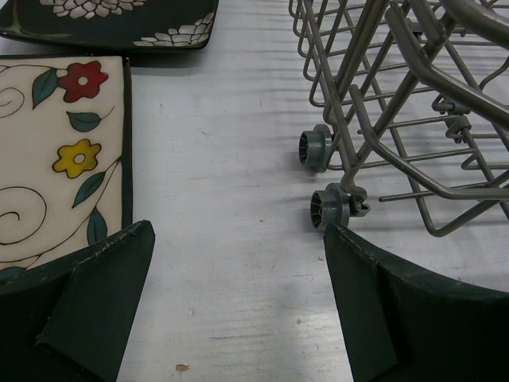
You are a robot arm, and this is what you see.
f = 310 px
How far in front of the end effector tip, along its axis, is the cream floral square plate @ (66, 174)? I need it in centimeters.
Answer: About 6.4 centimeters.
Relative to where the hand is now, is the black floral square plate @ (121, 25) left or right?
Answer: Left.
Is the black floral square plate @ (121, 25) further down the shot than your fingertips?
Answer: Nope.
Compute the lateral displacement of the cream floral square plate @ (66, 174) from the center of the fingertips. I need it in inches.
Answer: 4.8 inches to the left.
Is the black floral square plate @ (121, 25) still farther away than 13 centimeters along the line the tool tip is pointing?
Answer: Yep.
